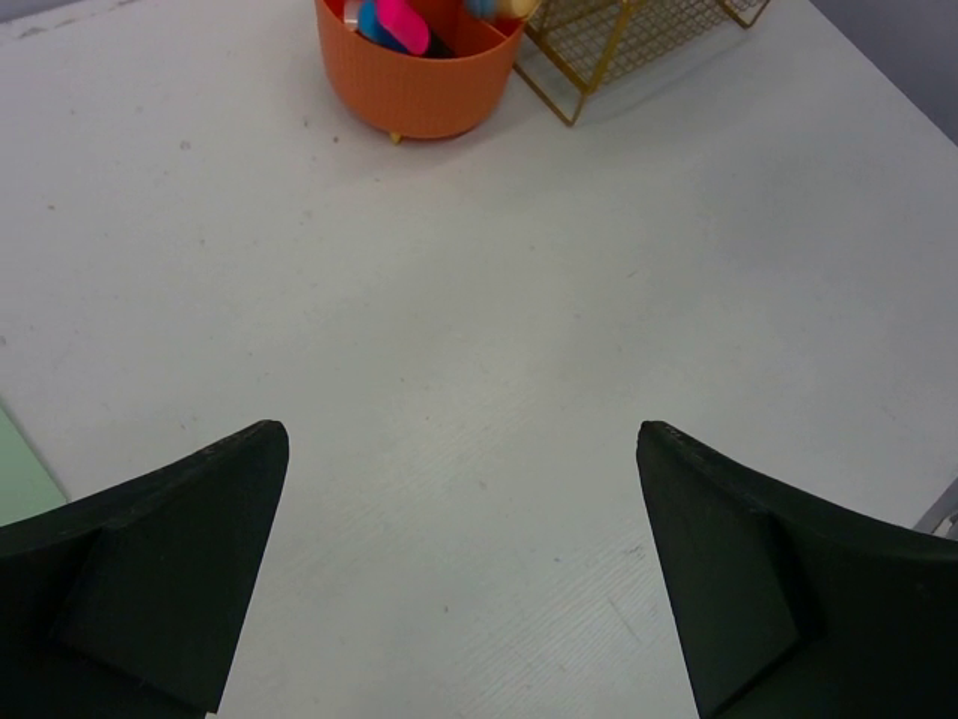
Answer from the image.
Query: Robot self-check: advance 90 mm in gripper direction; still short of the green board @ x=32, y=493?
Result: Nope
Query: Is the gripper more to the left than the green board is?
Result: Nope
